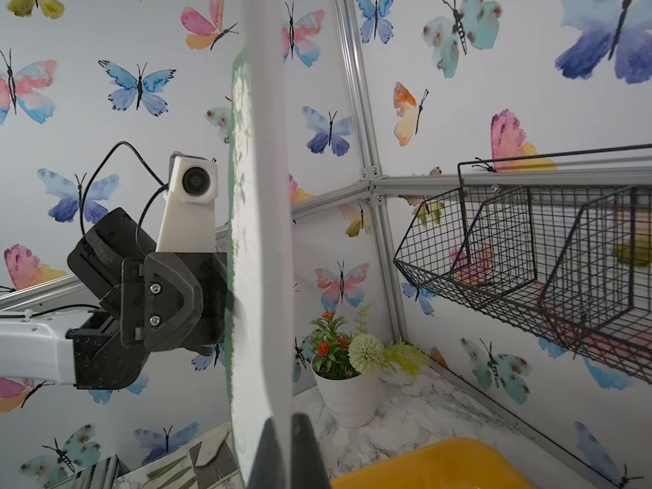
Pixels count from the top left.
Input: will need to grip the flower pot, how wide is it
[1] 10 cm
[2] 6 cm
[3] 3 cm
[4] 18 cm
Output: [1]
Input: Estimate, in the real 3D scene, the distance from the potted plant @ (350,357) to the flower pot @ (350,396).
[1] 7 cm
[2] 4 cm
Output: [1]
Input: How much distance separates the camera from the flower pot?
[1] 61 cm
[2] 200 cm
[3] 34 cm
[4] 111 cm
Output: [1]
